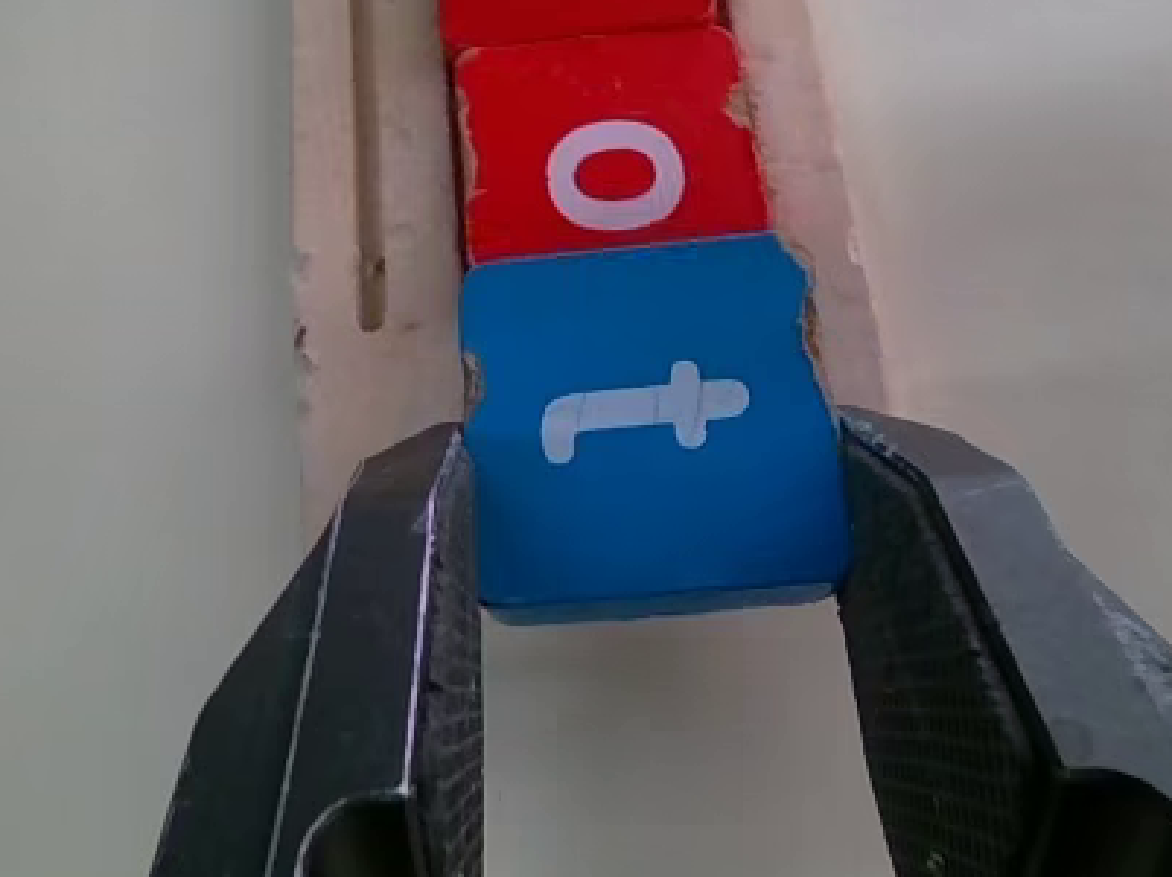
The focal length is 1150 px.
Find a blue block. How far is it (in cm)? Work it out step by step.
Pixel: (651, 432)
Edge pixels: (471, 447), (828, 413)
Apparent size = √((828 - 471)² + (447 - 413)²) = 359 px
Real size ≈ 2.9 cm
Depth = focal length × real size / apparent size = 1150 × 2.9 / 359 = 9.3 cm
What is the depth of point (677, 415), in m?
0.094
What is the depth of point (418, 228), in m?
0.123
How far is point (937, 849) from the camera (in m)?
0.071
